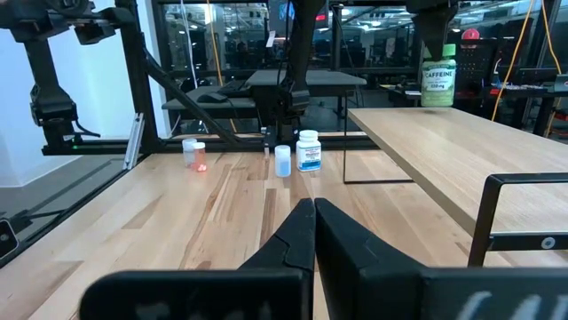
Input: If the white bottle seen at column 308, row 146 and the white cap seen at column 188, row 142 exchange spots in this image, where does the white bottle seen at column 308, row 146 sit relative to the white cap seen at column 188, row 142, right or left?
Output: Left.
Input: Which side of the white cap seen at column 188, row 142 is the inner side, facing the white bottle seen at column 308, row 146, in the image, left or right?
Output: Right.
